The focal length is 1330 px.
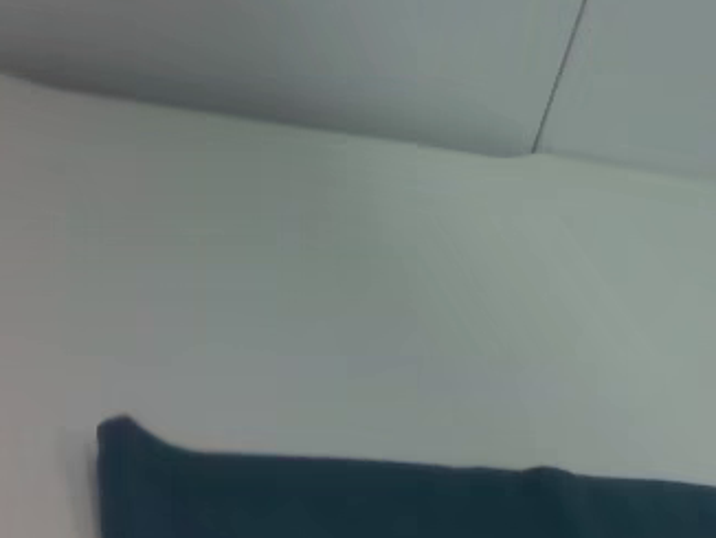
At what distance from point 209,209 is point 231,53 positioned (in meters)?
0.18

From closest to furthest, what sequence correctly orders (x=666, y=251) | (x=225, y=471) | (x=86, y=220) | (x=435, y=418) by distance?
(x=225, y=471)
(x=435, y=418)
(x=86, y=220)
(x=666, y=251)

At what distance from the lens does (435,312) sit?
67.5 centimetres

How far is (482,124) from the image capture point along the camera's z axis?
93.2 cm

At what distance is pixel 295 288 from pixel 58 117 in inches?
7.99

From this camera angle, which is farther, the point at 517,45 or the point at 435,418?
the point at 517,45

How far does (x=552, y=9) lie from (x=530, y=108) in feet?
0.24

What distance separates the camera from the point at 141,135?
0.78 meters

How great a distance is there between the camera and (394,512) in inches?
20.01

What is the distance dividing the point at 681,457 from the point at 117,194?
31.0 centimetres

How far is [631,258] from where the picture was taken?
32.33 inches

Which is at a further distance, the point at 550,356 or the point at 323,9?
the point at 323,9

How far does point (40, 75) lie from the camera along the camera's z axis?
82.4 cm

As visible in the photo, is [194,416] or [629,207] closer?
[194,416]

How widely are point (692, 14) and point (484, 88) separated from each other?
0.17 metres

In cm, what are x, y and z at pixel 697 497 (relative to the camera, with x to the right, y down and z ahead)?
(14.6, 9.8, 58.1)

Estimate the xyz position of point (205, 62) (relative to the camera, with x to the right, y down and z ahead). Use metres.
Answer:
(-0.097, -0.132, 0.848)

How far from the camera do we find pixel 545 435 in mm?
596

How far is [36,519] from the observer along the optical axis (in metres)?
0.45

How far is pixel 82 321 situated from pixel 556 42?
18.39 inches

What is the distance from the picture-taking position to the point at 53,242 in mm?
630

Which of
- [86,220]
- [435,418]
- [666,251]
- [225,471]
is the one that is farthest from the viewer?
[666,251]

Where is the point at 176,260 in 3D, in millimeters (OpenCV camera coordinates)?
(-87, -4, 648)
